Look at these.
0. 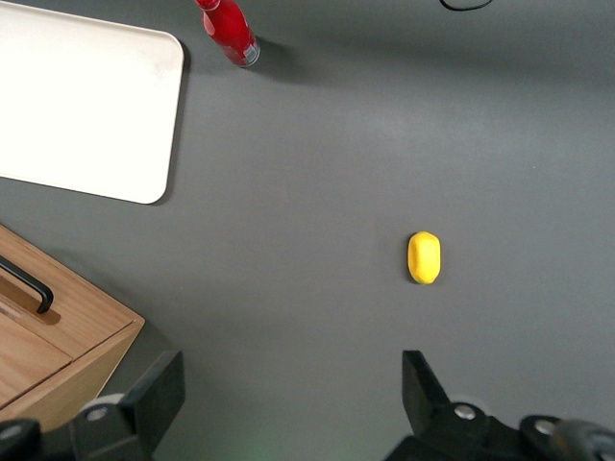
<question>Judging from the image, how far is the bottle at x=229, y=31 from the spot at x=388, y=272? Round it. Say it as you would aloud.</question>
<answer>Sixteen inches.</answer>
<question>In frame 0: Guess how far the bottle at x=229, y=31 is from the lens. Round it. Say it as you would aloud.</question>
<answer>Eighteen inches.</answer>
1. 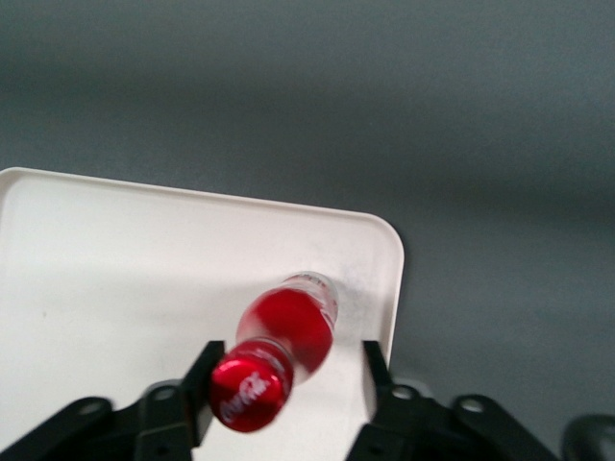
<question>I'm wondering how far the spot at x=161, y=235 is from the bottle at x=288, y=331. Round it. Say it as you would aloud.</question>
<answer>Seven inches.</answer>
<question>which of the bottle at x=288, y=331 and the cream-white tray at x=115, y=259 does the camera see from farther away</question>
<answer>The cream-white tray.</answer>
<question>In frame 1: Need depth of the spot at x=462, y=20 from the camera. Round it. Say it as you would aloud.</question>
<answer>Twelve inches.</answer>
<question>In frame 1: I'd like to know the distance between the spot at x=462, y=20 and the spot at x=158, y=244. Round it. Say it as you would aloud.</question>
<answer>Twelve inches.</answer>
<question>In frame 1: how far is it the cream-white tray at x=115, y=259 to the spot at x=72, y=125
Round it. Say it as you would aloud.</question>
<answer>Five inches.</answer>
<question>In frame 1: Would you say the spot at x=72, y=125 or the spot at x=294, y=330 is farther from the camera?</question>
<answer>The spot at x=72, y=125.</answer>
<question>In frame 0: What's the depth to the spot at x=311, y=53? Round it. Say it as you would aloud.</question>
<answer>Twenty-two inches.</answer>
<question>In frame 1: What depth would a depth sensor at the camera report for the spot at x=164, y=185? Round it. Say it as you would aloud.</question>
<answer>Thirteen inches.</answer>
